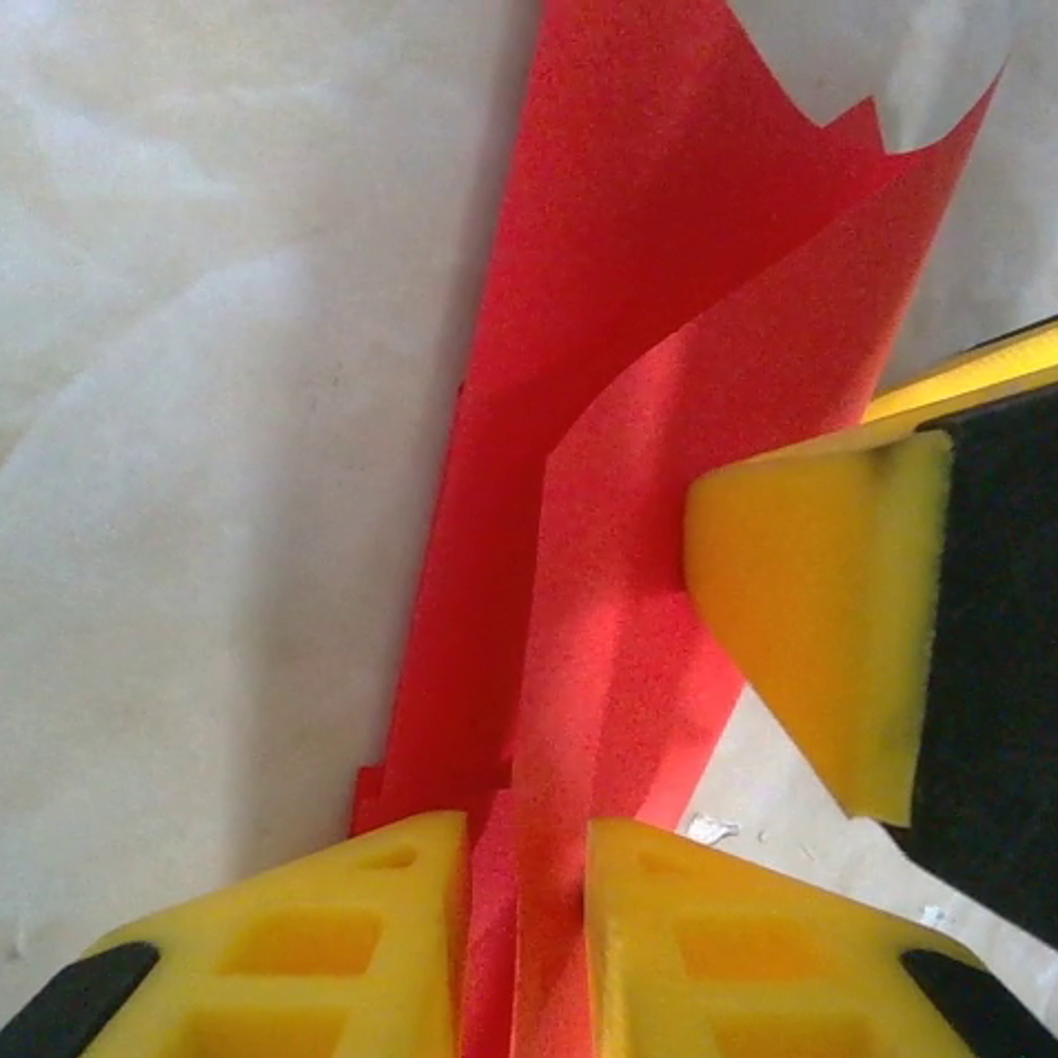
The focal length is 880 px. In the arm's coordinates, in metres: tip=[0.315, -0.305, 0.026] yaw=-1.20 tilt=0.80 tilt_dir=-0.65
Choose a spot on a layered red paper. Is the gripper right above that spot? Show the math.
Layered red paper: at (706, 256)
Going straight down, the gripper lands at: (493, 840)
Error right in the image ≈ 0.035 m
Error up in the image ≈ 0.070 m
Image right, in the arm's axes = (cos(yaw), sin(yaw)) = (cos(-1.20), sin(-1.20)) = (0.362, -0.932)
Image up, in the arm's axes = (-sin(yaw), cos(yaw)) = (0.932, 0.362)
Move = error right * image right + error up * image up = 0.035 * (0.362, -0.932) + 0.070 * (0.932, 0.362) = (0.078, -0.007) m
New position = tip + move = (0.315, -0.305) + (0.078, -0.007) = (0.393, -0.312) m
Length of the move = sqrt(0.078^2 + (-0.007)^2) = 0.078 m
Lined up (within 0.02 m)? 0.078 >= 0.02, so no
